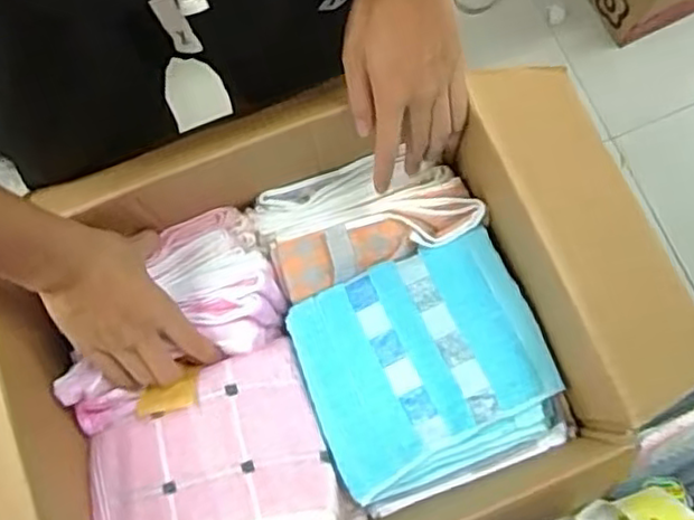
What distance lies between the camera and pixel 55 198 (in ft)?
1.807

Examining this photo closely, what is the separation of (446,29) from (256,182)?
0.250 meters

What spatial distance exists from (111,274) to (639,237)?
43.1cm

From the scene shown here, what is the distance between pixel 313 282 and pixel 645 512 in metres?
0.316

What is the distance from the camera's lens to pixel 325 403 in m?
0.622

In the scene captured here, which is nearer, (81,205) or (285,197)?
(81,205)

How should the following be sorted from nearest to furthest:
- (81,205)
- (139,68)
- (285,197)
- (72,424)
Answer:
1. (139,68)
2. (81,205)
3. (72,424)
4. (285,197)

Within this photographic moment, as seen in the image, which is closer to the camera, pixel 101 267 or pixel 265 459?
pixel 101 267

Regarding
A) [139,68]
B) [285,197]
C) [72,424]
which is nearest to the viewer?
[139,68]

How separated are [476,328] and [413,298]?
58 millimetres

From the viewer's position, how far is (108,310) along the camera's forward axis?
0.566 m

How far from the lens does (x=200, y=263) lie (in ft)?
2.123

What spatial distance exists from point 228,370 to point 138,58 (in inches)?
11.05

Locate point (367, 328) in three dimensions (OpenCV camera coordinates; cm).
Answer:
(1.8, 5.5, 63.2)

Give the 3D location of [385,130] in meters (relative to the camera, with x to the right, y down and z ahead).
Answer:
(0.030, -0.100, 0.546)

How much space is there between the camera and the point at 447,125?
57.1 centimetres

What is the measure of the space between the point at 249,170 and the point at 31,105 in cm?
20.9

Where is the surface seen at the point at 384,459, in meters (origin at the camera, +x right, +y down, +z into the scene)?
(0.031, 0.156, 0.605)

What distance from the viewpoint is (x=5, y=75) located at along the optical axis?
0.492 metres

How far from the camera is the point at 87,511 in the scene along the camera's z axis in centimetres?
59.5

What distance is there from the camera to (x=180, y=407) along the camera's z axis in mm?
638

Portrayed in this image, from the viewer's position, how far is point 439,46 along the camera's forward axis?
20.20 inches

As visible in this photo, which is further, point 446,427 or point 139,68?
point 446,427
